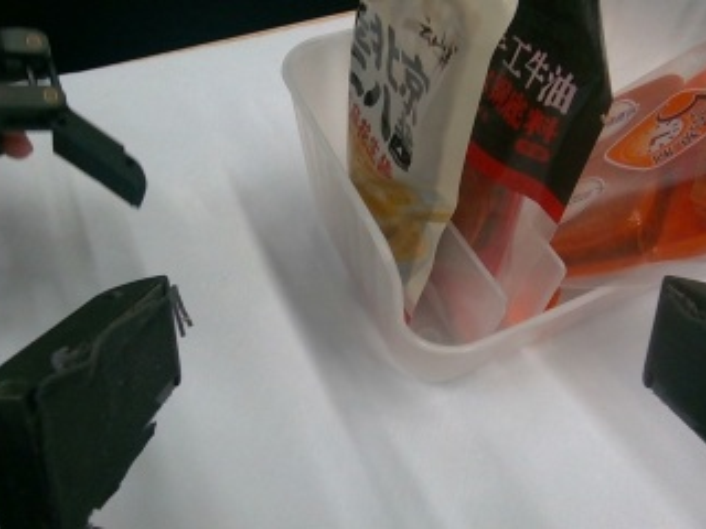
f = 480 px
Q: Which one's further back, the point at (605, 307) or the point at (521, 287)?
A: The point at (605, 307) is more distant.
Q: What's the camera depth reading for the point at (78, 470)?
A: About 62 millimeters.
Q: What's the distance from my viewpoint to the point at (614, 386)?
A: It's 213 millimeters away.
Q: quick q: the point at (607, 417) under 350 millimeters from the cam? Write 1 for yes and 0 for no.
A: 1
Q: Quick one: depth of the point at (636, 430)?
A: Roughly 202 millimeters from the viewpoint.
